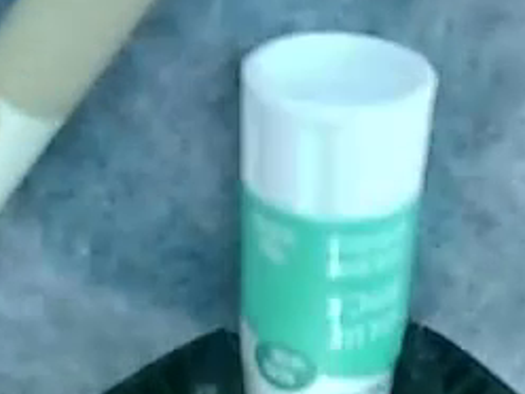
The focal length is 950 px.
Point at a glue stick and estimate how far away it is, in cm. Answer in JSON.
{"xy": [337, 104], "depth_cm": 9.0}
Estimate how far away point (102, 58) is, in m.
0.099
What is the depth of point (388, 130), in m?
0.091
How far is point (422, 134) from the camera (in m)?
0.096
